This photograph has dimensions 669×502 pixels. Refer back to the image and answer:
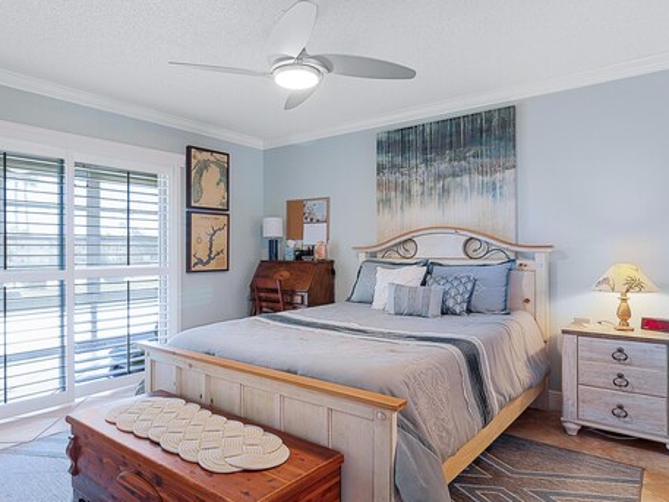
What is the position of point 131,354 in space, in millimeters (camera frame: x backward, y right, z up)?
(-3955, -1824, -930)

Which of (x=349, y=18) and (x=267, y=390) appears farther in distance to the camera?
(x=349, y=18)

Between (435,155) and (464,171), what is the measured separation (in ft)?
1.01

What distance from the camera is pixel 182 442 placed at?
67.6 inches

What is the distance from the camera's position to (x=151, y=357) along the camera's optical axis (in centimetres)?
258

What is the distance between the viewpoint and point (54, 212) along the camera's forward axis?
11.3 feet

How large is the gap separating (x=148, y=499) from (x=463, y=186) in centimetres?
326

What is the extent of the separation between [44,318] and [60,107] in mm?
1658

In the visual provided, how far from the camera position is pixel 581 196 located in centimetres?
347

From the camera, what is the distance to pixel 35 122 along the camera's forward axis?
3.35 meters

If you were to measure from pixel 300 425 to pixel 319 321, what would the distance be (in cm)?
116

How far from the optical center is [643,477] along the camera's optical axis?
8.19 feet

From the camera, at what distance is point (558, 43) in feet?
9.58

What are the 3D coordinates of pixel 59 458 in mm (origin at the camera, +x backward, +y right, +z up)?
(-2566, -1621, -1223)

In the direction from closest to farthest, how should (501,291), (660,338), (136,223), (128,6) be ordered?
(128,6), (660,338), (501,291), (136,223)

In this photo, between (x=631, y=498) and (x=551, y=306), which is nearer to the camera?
(x=631, y=498)

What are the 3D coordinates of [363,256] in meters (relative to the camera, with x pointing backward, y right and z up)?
(-4.48, 0.28, -0.06)

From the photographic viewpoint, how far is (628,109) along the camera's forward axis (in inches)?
130

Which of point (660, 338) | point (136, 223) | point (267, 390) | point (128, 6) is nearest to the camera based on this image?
point (267, 390)

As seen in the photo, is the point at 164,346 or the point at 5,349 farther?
the point at 5,349

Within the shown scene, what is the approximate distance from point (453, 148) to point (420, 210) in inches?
23.2

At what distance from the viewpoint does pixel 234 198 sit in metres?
4.97

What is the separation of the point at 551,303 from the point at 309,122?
2732mm
